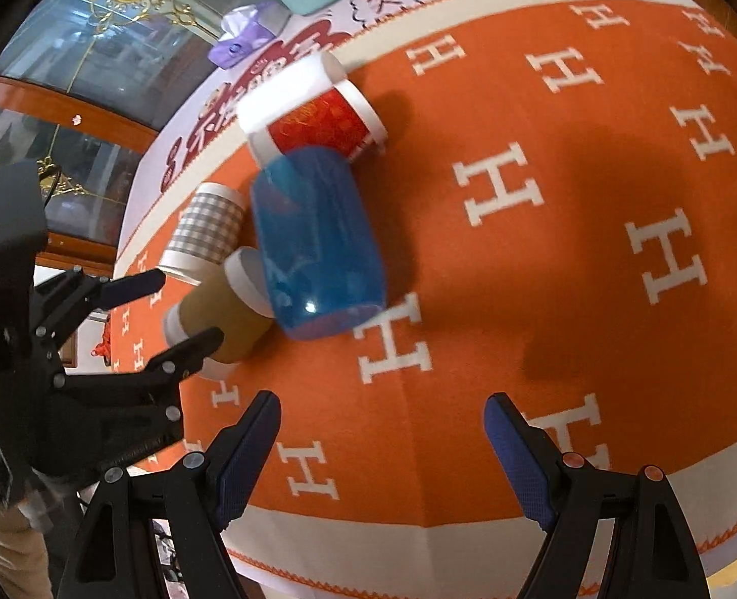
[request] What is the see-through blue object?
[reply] A plastic cup
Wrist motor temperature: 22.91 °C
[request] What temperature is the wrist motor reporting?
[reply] The wrist motor is reporting 22.91 °C.
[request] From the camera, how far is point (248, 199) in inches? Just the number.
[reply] 11.2
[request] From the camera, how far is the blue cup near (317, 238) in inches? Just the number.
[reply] 6.0
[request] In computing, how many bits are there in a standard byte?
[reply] Eight bits
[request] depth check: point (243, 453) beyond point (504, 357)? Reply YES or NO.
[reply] NO.
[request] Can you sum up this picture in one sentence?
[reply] A robot gripper is held over a table with an orange cloth patterned with white letters, where several cups are lying on their sides.
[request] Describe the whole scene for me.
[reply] Black gripper parts reach in from the left and bottom over a table covered with an orange and cream cloth. A few cups, some plain and some patterned, lie together toward the upper left. Behind the table there is wooden furniture with glass panels and a purple tissue box.
